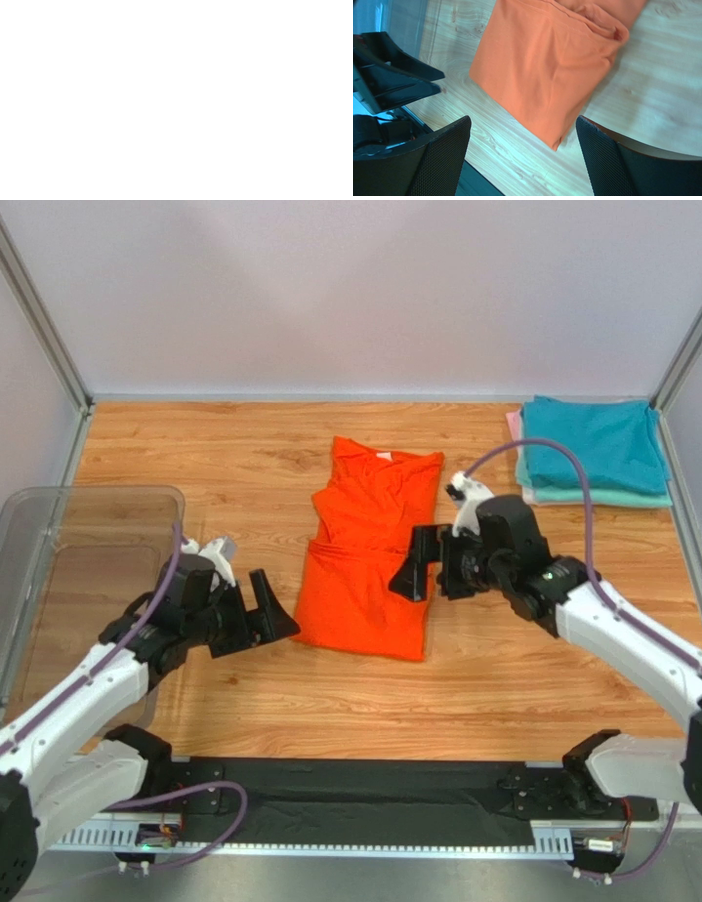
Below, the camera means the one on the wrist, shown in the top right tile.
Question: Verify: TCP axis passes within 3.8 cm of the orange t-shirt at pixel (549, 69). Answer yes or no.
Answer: no

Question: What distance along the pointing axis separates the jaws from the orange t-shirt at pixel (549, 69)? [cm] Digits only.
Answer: 10.5

